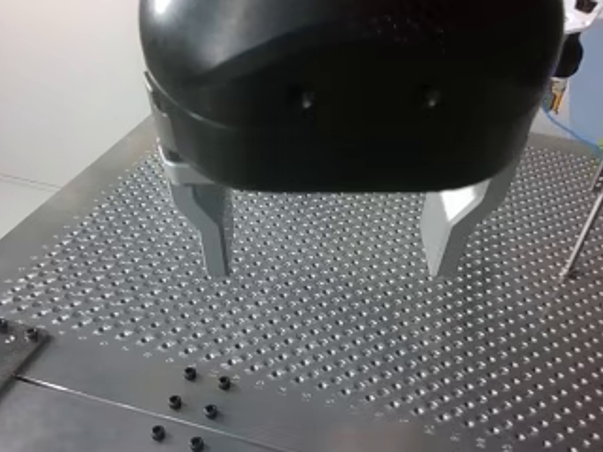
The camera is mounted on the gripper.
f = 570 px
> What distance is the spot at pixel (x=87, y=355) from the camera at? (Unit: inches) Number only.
18.7
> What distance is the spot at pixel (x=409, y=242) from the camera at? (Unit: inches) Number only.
26.3
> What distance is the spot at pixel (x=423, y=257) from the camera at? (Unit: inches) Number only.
25.3
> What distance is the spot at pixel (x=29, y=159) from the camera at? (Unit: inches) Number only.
73.5
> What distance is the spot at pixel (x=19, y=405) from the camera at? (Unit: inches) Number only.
16.8
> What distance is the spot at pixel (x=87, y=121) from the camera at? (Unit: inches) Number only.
67.9
